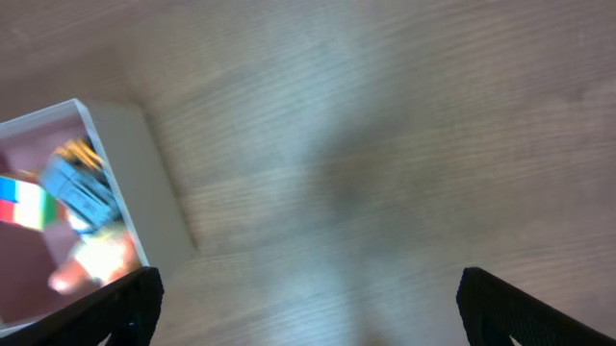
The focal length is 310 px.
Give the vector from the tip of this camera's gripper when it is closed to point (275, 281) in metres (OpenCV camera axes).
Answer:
(-0.036, 0.100, 0.290)

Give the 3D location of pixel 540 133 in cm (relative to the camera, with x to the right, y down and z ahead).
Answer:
(25.4, -4.2, 33.4)

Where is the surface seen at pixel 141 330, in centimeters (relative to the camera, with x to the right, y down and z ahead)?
(-4.5, 4.4, 8.6)

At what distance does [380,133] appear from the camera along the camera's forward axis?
1.137ft

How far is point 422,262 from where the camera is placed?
36.8 centimetres

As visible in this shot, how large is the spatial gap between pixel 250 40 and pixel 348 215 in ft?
0.74

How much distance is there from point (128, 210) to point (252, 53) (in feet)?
0.67

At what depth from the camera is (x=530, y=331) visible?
6.4cm

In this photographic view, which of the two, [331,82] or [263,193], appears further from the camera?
[263,193]

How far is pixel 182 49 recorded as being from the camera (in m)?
0.35

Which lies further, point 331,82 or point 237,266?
point 237,266

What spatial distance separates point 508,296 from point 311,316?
35.5 centimetres

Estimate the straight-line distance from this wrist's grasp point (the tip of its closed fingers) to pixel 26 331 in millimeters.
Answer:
64

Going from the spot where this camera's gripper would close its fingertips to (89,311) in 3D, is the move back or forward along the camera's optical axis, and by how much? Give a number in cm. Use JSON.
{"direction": "back", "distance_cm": 2.8}

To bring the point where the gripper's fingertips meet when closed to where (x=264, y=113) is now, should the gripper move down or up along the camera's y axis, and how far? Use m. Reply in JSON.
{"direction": "up", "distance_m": 0.100}

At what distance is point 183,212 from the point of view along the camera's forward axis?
378 mm

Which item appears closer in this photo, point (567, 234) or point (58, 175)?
point (58, 175)

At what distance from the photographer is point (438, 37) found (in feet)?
1.07

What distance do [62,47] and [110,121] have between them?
0.473 feet

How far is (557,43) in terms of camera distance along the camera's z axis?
0.32 meters

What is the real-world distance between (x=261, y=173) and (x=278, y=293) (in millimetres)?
153

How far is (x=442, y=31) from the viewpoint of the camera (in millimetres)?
325

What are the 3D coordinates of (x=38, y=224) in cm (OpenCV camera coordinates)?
(-29.5, 5.9, 34.3)

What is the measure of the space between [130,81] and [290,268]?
28.9 cm

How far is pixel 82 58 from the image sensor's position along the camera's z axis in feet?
1.17
